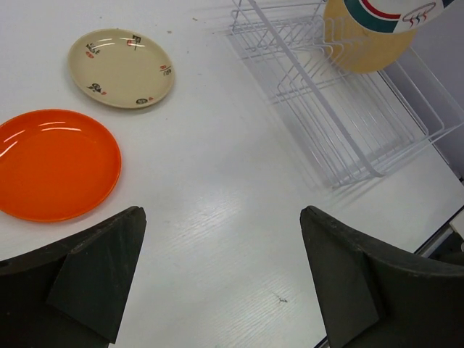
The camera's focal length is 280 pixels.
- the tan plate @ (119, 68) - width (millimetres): 150
